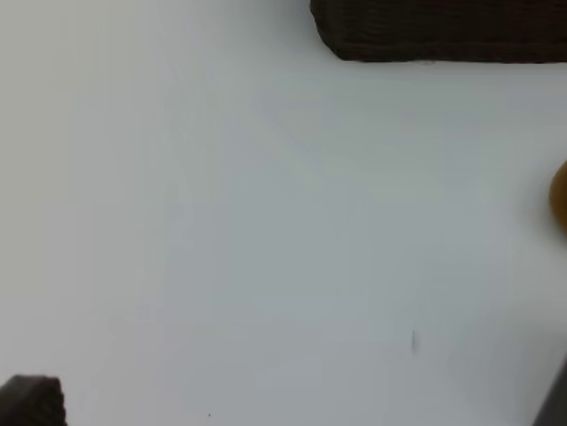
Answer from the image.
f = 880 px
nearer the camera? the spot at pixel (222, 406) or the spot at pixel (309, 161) The spot at pixel (222, 406)
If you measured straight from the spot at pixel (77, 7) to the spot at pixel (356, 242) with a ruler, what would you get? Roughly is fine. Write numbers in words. Two hundred eighty-five millimetres
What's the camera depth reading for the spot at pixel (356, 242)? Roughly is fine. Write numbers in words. Five hundred nine millimetres
